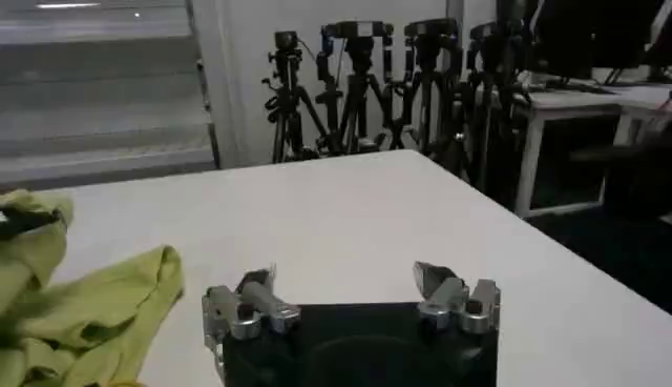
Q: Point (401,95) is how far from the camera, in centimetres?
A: 146.2 centimetres
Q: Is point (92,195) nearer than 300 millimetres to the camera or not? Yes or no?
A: no
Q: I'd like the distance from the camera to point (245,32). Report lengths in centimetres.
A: 150.4 centimetres
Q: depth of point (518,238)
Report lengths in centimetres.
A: 41.0 centimetres
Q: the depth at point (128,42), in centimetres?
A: 127.7 centimetres
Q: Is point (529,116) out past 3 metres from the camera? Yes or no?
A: no
